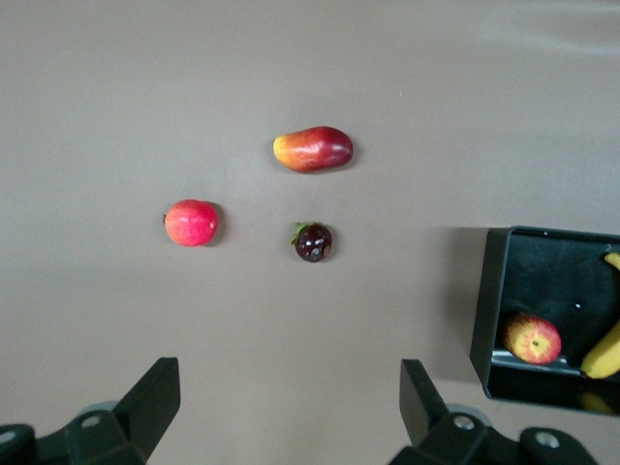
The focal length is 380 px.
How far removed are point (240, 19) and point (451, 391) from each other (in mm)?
699

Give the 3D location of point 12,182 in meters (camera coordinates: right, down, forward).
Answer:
(-0.544, -0.098, 0.673)

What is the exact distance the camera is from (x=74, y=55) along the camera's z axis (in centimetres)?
63.9

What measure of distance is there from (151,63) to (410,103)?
432 millimetres

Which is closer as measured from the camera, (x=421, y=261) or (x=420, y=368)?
(x=420, y=368)

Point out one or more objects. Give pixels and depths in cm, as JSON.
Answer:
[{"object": "apple", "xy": [532, 339], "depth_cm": 53.0}]

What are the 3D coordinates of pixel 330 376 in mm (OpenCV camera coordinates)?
(30, 238, 638)

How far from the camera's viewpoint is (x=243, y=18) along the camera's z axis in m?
0.601

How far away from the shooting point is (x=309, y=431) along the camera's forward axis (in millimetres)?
651

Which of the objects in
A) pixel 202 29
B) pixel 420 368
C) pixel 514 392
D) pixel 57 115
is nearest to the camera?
pixel 420 368

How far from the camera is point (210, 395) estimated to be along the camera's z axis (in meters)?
0.666

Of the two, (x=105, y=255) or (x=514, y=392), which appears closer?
(x=514, y=392)

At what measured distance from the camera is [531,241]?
1.901 ft

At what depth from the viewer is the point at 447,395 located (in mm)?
619

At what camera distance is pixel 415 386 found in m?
0.128

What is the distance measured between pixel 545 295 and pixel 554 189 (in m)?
0.166

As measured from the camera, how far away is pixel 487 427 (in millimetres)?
103

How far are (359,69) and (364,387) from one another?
52.1cm
